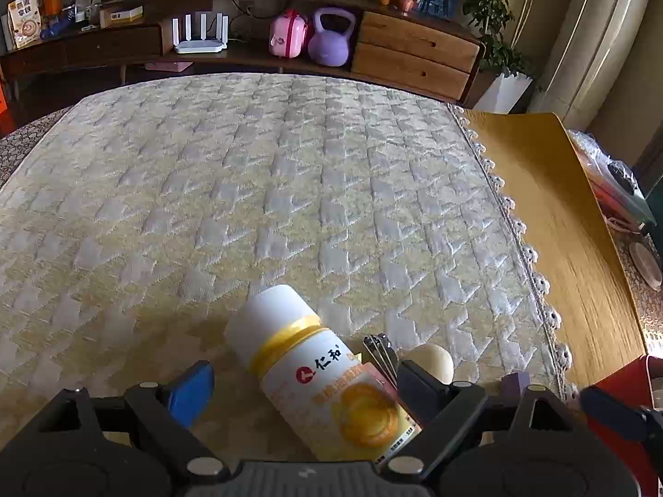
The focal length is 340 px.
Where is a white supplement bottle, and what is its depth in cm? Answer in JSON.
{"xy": [323, 377], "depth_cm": 14.2}
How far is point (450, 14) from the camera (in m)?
1.139
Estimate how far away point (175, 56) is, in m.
1.209
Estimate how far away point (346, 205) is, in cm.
27.0
